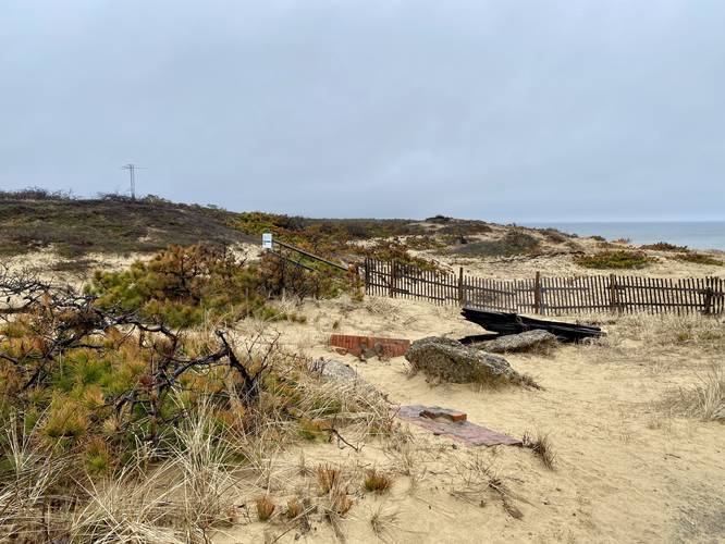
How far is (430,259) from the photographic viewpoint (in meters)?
25.8

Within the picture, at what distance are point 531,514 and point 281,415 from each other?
1.93 m

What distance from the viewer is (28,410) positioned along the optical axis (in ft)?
10.3

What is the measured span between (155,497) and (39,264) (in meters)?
12.2

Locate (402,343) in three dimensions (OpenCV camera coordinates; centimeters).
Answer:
(70, 125, 840)

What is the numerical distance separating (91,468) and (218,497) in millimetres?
748

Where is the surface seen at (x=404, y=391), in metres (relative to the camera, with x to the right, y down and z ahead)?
(0.57, 1.61, 6.48)

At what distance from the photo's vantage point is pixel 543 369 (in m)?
7.69

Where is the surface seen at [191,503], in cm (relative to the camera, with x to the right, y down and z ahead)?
(-93, 126, 260)

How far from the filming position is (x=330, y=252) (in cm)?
2083

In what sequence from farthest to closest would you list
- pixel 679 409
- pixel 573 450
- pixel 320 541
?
pixel 679 409
pixel 573 450
pixel 320 541

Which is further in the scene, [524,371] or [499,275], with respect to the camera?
[499,275]

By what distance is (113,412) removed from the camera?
122 inches

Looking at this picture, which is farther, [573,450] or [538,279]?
[538,279]

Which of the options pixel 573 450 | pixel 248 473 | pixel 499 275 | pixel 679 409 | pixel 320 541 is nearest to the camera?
pixel 320 541

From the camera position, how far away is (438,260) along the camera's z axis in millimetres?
26391

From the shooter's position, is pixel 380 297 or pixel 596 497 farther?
pixel 380 297

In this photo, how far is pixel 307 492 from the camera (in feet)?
9.64

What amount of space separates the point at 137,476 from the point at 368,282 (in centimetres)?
1225

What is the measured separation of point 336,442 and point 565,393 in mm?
3965

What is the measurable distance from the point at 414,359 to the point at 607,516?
12.5 ft

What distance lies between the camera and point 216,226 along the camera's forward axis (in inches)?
848

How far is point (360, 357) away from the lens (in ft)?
26.6
